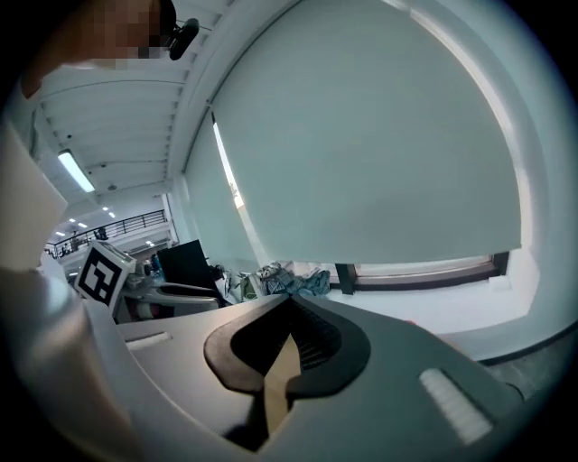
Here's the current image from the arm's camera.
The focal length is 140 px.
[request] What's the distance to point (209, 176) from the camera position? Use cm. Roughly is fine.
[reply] Estimated at 147 centimetres.
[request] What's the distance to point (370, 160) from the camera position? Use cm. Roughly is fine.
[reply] Estimated at 50 centimetres.
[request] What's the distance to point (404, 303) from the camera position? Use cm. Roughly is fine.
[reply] Estimated at 53 centimetres.
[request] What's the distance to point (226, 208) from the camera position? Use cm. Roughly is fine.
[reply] Estimated at 140 centimetres.
